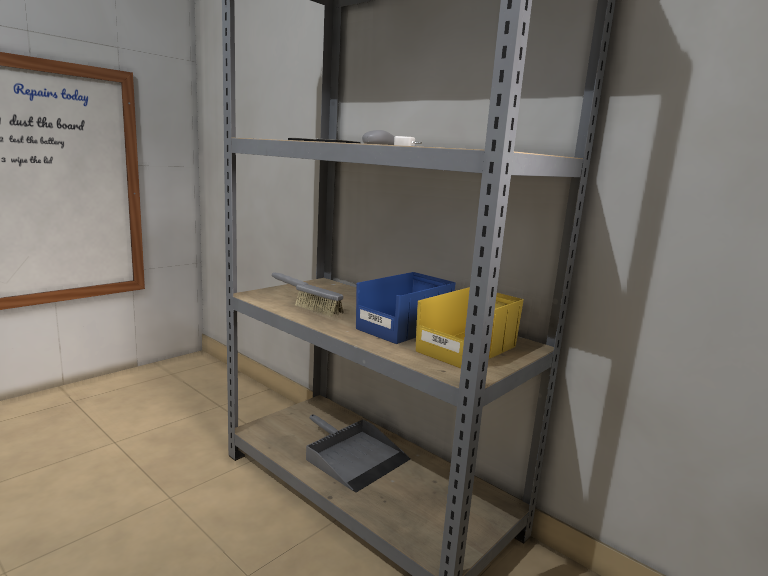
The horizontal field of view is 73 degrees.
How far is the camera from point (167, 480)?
158.4 centimetres

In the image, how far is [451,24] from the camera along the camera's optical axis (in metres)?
1.390

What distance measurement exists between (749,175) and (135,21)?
2.170m

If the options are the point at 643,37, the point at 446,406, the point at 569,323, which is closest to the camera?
the point at 643,37

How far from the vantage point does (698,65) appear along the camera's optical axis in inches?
40.58

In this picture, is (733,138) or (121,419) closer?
(733,138)

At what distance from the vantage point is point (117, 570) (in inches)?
48.92

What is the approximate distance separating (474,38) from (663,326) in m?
0.859

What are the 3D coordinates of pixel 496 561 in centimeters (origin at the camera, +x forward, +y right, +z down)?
(134.7, 29.4, 71.6)

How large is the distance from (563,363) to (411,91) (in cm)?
88.0

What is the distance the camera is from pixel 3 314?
1932 millimetres

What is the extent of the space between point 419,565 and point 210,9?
2.181 m

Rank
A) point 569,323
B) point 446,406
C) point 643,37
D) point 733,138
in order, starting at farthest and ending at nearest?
point 446,406, point 569,323, point 643,37, point 733,138

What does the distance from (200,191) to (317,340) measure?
140.4cm

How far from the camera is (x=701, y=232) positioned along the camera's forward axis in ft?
3.507

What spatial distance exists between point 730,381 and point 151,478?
62.17 inches

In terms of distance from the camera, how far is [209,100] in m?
2.236

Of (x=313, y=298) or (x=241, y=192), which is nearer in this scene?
(x=313, y=298)

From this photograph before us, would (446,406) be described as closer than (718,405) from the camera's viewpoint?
No

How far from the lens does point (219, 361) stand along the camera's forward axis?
8.124 ft

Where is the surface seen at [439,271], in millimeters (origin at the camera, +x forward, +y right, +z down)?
(1537, 166, -49)

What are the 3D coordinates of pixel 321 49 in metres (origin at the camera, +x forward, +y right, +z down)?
(1.734, -0.211, -0.804)

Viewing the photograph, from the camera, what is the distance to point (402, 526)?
51.51 inches
